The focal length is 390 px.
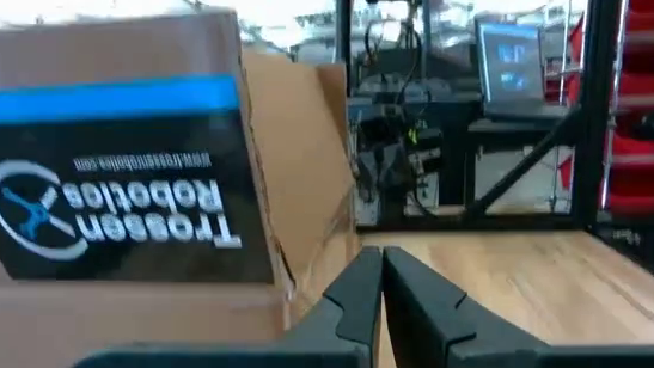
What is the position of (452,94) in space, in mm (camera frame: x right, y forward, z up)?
(434, 1322, 307)

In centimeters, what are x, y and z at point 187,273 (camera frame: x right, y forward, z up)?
(-6.9, 19.3, -4.4)

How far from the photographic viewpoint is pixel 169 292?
20.0 centimetres

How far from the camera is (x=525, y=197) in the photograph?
2.608 feet

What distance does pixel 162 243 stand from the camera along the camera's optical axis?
0.188 meters

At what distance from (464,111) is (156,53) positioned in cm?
123.9

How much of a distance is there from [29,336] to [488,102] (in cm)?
134.5

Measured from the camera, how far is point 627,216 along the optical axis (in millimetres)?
728

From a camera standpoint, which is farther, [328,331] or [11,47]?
[11,47]

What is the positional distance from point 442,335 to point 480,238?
27.50 inches

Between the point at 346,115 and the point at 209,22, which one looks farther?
the point at 346,115

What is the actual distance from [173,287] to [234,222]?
0.054 meters

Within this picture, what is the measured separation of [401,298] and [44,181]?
180mm

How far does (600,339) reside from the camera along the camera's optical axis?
0.392 metres

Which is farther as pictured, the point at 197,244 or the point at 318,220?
the point at 318,220

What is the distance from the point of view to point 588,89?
66.5 cm

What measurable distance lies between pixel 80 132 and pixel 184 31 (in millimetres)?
66

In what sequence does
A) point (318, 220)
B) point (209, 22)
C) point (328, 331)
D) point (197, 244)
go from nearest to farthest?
point (328, 331) < point (209, 22) < point (197, 244) < point (318, 220)

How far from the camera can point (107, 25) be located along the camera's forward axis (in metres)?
0.154

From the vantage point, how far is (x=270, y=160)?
0.198 meters

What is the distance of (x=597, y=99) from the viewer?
0.665 metres

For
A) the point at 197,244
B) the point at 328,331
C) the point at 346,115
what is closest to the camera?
the point at 328,331

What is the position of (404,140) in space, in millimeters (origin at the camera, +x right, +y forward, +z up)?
(123, 609, 69)
